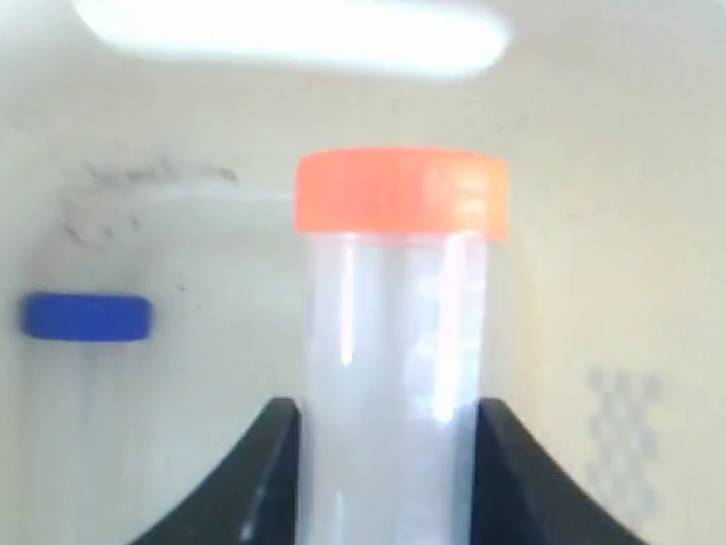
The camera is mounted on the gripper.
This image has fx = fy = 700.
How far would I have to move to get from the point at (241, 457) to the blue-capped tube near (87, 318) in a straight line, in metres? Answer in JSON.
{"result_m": 0.124}
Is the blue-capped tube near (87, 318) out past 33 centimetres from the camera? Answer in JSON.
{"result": false}
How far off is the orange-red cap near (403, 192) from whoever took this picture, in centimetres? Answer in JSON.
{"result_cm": 8.6}
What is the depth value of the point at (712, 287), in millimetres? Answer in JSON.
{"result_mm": 127}
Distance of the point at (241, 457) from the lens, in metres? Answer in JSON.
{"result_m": 0.089}
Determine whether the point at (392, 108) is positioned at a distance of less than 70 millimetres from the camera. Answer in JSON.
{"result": false}
